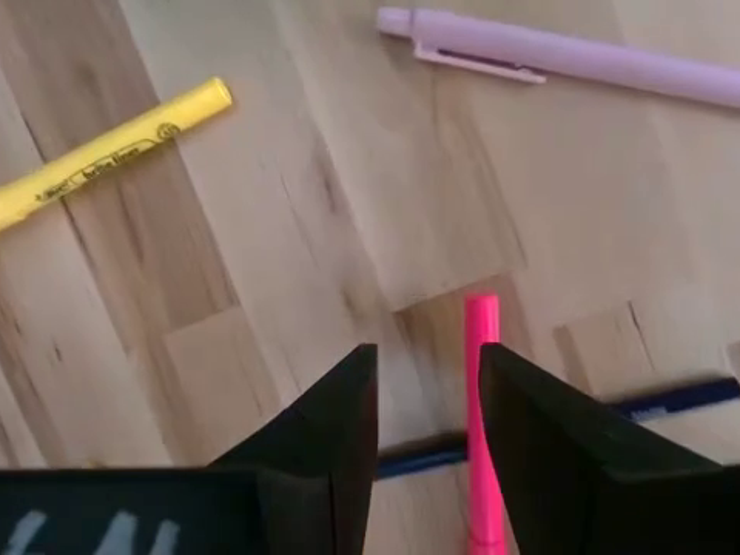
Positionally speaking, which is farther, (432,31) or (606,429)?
(432,31)

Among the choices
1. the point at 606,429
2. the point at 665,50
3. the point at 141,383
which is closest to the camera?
the point at 606,429

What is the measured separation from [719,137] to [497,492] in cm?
12.4

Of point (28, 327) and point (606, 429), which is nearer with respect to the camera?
point (606, 429)

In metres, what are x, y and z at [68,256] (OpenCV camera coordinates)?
(-0.099, -0.007, 0.166)

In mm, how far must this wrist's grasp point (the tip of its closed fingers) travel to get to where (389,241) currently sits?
55

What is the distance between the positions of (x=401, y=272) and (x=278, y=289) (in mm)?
39

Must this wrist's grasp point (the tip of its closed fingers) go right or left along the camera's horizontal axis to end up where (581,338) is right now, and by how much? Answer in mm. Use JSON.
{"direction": "right", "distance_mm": 50}

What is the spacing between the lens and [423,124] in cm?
14.9

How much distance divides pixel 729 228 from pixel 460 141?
0.273 feet

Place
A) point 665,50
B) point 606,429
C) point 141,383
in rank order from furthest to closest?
point 141,383 → point 665,50 → point 606,429

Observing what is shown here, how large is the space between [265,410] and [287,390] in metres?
0.010

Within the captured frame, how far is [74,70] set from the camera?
0.524 ft

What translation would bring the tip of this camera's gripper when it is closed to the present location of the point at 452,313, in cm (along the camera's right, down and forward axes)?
(1.1, -0.7, 4.5)

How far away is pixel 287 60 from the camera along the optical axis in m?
0.152

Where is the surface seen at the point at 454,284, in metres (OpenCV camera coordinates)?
(0.026, 0.002, 0.153)

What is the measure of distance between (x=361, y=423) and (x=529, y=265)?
9.3cm

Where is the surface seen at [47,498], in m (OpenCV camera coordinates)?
(-0.023, 0.015, 0.035)

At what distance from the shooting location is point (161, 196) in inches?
6.33

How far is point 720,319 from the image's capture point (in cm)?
14.4

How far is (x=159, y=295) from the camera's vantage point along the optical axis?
164mm

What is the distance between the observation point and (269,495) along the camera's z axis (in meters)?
0.036

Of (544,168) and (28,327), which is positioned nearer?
(544,168)

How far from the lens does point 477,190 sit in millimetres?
149

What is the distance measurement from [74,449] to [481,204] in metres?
0.159

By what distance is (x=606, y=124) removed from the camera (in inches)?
5.64

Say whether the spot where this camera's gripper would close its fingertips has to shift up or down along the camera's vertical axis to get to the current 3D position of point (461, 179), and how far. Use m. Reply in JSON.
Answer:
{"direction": "up", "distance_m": 0.048}
